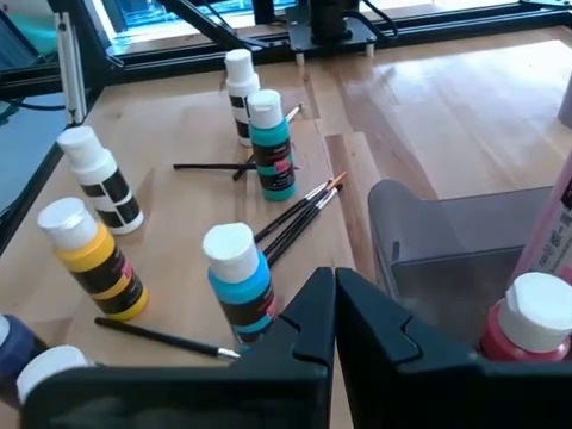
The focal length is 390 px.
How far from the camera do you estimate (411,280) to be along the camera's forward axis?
28.6 cm

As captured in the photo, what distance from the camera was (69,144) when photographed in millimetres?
299

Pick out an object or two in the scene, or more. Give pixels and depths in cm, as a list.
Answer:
- brushes (298, 223): 34.3 cm

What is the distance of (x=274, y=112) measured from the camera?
31.3cm

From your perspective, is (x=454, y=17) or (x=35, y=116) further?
(x=35, y=116)

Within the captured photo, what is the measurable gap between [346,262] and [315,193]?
8.6 cm

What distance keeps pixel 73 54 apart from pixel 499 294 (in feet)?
1.95

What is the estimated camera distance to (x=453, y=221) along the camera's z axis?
0.28 m

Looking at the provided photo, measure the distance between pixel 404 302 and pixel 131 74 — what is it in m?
0.54

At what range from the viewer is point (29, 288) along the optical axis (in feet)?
1.08

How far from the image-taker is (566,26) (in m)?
0.58

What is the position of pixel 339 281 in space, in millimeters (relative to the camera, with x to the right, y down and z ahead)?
(13, 16, 92)

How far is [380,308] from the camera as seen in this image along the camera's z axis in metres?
0.08

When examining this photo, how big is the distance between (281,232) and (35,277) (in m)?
0.22

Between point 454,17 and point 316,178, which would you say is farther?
point 454,17

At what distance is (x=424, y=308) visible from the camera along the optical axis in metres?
0.27

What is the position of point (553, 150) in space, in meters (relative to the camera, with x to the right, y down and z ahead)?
(0.269, -0.064, 0.373)

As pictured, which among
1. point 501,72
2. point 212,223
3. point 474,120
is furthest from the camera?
point 501,72
